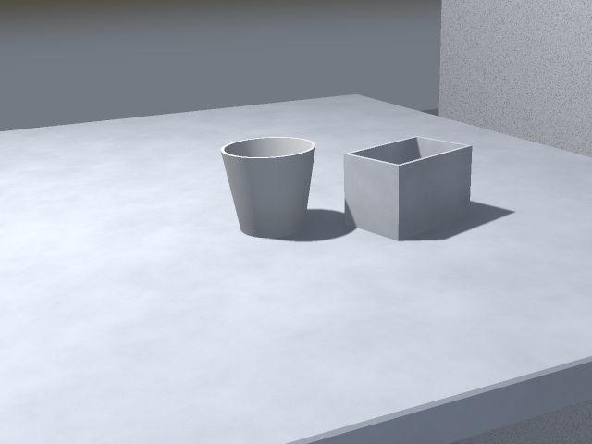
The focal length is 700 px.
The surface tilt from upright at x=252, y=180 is 10°.
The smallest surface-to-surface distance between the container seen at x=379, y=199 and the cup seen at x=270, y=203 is 2.6 cm.
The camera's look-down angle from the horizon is 19°.
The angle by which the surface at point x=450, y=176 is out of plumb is 0°.
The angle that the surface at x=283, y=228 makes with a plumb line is 10°.
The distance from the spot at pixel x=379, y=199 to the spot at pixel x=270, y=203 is 9.4 cm.
